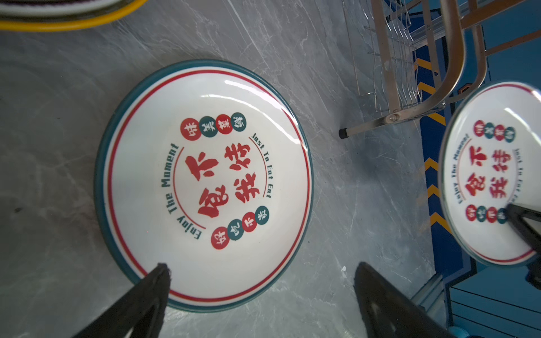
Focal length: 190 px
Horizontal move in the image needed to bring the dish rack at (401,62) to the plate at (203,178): left.
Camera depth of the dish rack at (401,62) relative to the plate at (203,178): farther.
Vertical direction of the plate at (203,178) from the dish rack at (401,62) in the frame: down
